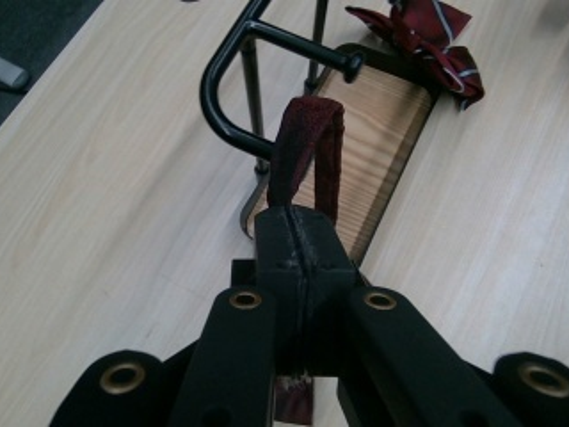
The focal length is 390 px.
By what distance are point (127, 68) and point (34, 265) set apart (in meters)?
0.215

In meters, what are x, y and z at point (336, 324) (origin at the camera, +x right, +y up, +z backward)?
(0.011, -0.023, -0.082)

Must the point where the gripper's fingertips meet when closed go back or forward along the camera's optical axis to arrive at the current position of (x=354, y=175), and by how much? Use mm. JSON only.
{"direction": "forward", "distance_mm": 218}

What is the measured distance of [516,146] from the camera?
1.134 ft

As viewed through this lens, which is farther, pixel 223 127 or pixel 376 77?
pixel 376 77

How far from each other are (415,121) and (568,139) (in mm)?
128

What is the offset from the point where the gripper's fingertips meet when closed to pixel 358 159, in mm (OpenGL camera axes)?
(62, 54, -222)

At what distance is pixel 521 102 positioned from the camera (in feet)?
1.178

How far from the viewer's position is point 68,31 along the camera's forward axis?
1.313 metres

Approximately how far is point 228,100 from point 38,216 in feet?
0.687

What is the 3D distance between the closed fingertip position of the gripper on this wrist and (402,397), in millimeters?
64

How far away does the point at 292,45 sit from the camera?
0.522 ft

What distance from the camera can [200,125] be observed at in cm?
36.4

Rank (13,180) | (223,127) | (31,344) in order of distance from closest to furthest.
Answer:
(223,127) < (31,344) < (13,180)

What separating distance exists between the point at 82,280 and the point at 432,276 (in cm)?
29.1

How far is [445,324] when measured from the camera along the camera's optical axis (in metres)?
0.302

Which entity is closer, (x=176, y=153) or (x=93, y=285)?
(x=93, y=285)

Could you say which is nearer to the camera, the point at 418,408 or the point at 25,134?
the point at 418,408

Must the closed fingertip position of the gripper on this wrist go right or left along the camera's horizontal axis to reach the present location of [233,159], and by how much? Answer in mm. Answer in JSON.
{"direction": "left", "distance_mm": 48}

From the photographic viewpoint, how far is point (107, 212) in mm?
339

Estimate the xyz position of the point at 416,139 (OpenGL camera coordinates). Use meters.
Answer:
(0.113, 0.064, -0.342)

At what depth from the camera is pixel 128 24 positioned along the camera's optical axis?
1.338 feet

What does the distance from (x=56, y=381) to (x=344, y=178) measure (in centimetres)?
28.8

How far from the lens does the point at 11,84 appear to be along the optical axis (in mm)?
1204

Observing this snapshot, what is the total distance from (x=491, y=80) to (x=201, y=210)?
0.950 feet

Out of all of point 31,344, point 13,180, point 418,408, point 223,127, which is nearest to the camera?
point 418,408

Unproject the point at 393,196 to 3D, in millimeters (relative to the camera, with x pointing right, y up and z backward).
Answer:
(92, 14, -335)
